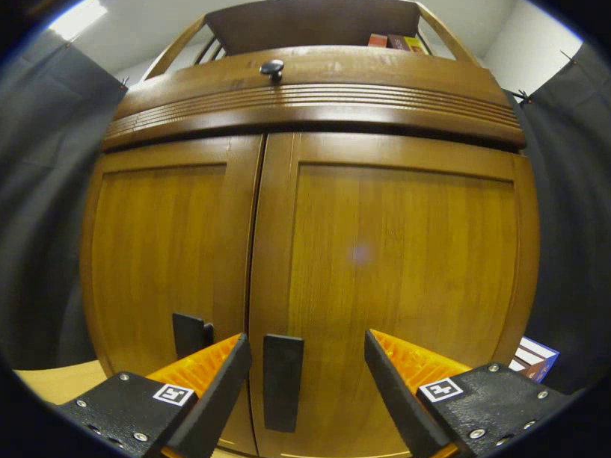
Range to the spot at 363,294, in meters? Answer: 0.187
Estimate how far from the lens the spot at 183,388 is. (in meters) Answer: 0.069
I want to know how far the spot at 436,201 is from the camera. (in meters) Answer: 0.184
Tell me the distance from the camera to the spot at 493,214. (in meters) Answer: 0.172
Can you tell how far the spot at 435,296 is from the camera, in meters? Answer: 0.175
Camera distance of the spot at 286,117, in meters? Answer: 0.213
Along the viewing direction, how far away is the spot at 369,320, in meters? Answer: 0.184
